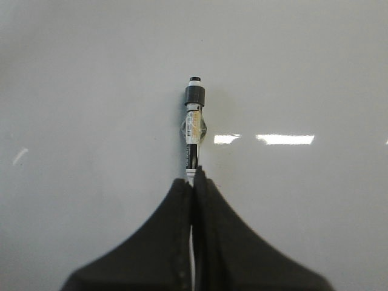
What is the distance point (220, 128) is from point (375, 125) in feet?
0.625

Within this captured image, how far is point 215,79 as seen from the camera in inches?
14.89

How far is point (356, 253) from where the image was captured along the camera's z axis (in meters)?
0.355

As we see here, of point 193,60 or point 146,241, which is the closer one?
point 146,241

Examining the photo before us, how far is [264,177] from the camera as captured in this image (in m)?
0.365

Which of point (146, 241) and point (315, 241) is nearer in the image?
point (146, 241)

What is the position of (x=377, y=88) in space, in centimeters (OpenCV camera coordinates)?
(23.0, -5.4, 37.6)

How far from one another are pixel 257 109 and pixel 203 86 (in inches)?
2.87

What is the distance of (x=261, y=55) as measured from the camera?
0.381 metres

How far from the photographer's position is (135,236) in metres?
0.077

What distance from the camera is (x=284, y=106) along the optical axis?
0.374 m

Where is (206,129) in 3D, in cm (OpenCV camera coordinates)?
(1.6, -0.3, 37.1)

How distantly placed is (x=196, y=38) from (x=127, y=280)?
0.362m

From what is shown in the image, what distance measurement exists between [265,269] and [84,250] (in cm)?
35.2

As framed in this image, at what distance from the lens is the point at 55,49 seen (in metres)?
0.386

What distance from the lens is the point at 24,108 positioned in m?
0.379

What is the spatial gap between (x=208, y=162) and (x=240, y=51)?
14.8 cm

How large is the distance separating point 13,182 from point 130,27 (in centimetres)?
24.5

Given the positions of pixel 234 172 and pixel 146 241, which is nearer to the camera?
pixel 146 241

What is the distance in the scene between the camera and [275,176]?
14.38 inches

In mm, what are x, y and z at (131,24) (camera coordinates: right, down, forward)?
(-81, -140, 387)
